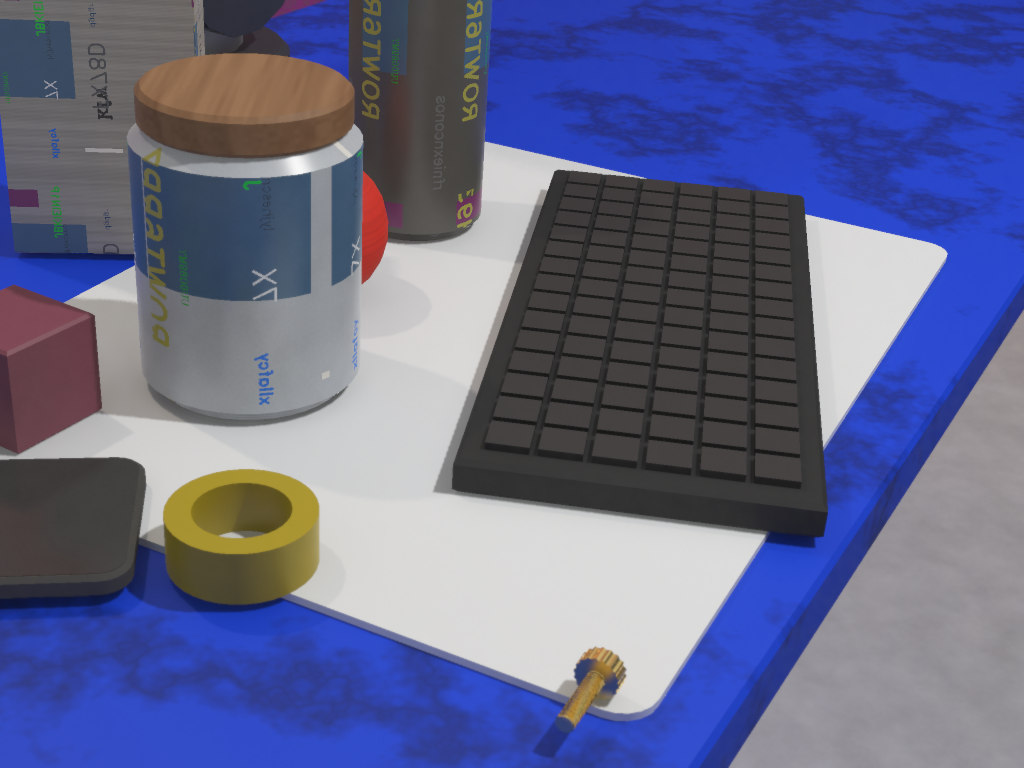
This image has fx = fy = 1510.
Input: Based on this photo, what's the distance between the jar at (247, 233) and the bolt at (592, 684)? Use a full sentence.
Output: The actual distance between the jar at (247, 233) and the bolt at (592, 684) is close to 8.0 in.
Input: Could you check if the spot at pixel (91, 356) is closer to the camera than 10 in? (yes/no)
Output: No
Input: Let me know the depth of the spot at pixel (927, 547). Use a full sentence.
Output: The camera is separated from the spot at pixel (927, 547) by 76.0 in.
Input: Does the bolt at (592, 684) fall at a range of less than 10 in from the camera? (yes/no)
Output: No
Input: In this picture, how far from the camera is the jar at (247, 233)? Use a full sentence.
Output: The distance between the lens and the jar at (247, 233) is 20.7 in.
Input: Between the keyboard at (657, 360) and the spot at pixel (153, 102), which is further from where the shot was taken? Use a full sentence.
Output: Checking the spot at pixel (153, 102) against the keyboard at (657, 360), the farther from the camera turns out to be the keyboard at (657, 360).
